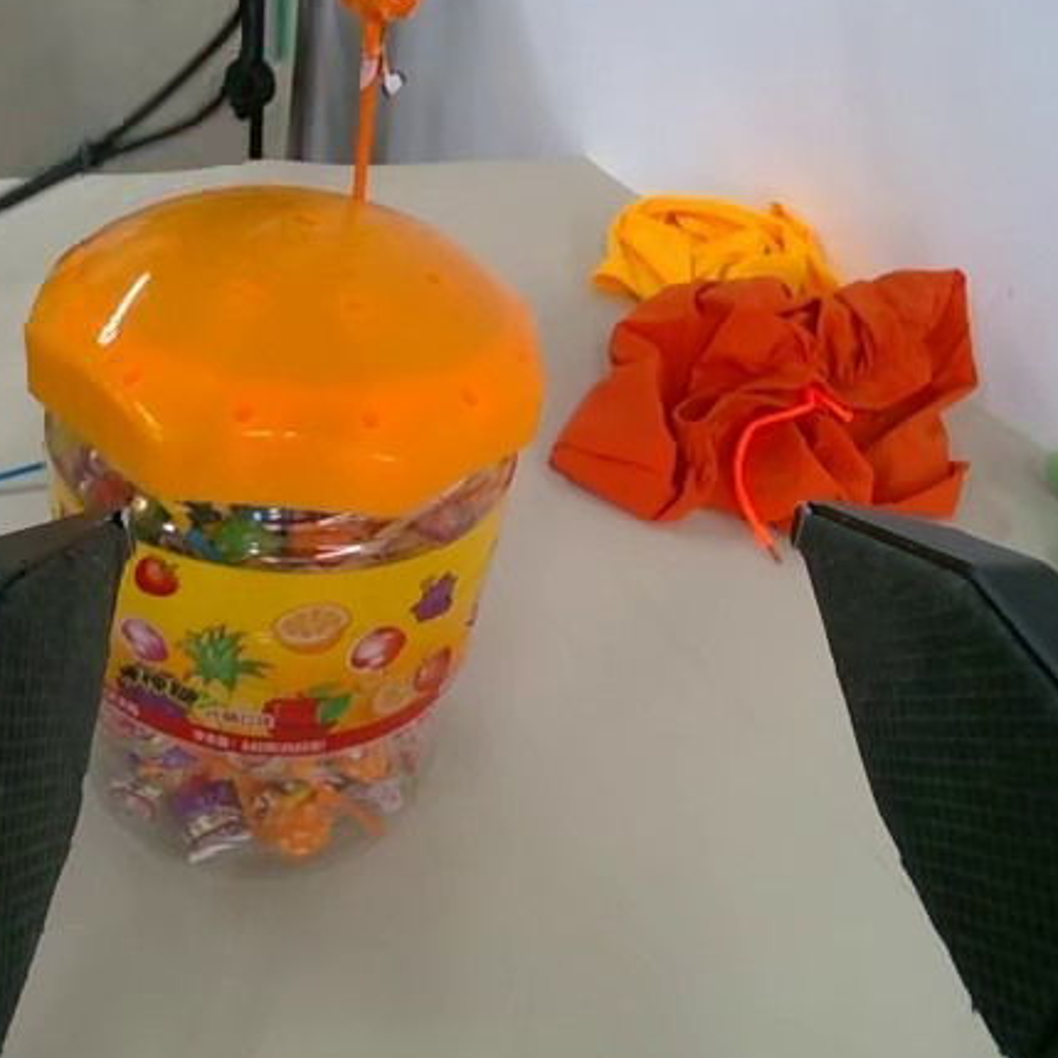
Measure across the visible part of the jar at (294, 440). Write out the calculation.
True size ~ 22.5 cm
Edge pixels: (256, 187), (355, 841)
Size in pixels = sqrt((355 - 256)**2 + (841 - 187)**2) = 661 px
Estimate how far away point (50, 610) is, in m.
0.081
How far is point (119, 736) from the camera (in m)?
0.320
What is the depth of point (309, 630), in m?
0.263
